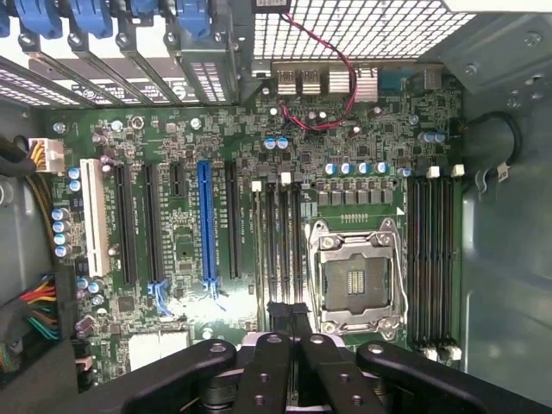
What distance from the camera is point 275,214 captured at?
265 mm

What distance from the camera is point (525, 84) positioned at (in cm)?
19.2

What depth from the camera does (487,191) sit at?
25.1cm

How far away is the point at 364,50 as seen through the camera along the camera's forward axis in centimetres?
21.0

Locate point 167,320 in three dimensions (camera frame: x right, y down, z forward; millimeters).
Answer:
(-85, 86, 266)

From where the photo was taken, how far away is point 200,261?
10.41 inches

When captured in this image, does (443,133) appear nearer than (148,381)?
No

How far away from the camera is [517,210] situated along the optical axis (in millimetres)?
224

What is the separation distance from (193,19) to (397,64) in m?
0.156

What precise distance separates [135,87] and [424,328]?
28.1 cm

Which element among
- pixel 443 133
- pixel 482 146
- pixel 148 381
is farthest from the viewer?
pixel 443 133

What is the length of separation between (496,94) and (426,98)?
0.056m

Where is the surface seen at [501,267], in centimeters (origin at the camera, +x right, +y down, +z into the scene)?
(16.2, 4.1, 24.1)

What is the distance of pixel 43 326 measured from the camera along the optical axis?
0.228 metres

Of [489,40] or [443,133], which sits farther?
[443,133]

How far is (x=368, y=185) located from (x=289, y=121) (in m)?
0.080

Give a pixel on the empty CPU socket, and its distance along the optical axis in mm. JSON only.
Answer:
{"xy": [355, 280], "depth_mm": 272}

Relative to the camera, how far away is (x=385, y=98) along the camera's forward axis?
0.266 metres
